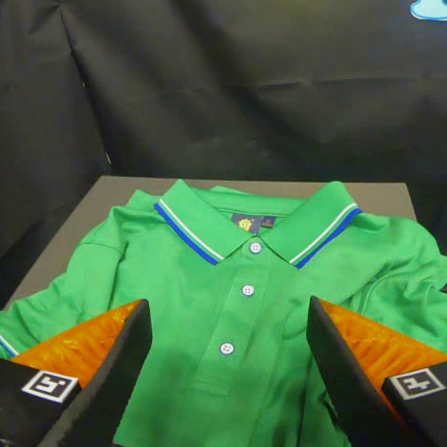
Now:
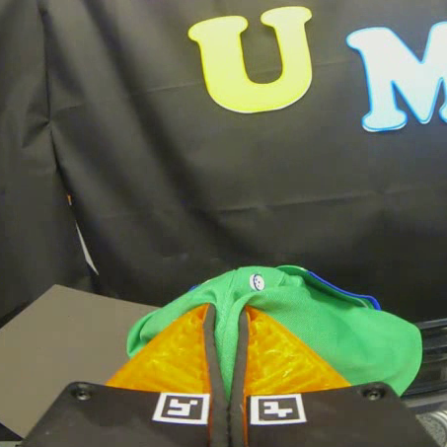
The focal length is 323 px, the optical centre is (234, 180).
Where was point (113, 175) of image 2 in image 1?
[138, 56]
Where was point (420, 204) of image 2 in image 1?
out of view
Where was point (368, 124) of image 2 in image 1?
[416, 12]
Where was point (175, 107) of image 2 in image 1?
out of view
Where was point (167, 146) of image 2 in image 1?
[201, 21]
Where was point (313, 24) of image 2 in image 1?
out of view
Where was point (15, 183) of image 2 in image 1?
[22, 75]
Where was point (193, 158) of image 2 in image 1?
[232, 33]
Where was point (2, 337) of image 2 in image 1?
[47, 258]
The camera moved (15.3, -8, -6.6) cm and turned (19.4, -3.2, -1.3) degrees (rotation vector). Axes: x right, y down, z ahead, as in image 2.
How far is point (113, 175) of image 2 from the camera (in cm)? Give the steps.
Same point in image 1: (138, 56)
Lens distortion: too large to triangulate
Estimated depth ~ 87.9 cm
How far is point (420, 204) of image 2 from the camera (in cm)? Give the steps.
Same point in image 1: out of view, so can't triangulate
Estimated depth ~ 75.6 cm
